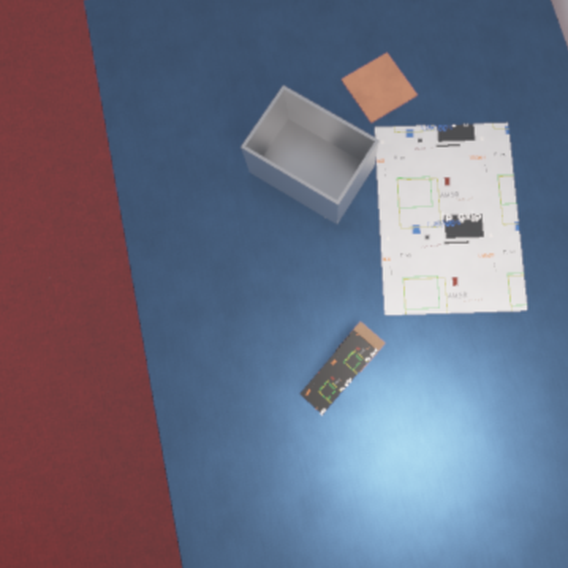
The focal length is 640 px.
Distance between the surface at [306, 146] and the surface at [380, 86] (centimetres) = 15.6
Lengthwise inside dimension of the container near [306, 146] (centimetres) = 15.1
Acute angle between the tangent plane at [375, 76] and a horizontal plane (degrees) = 0
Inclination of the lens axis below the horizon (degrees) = 80
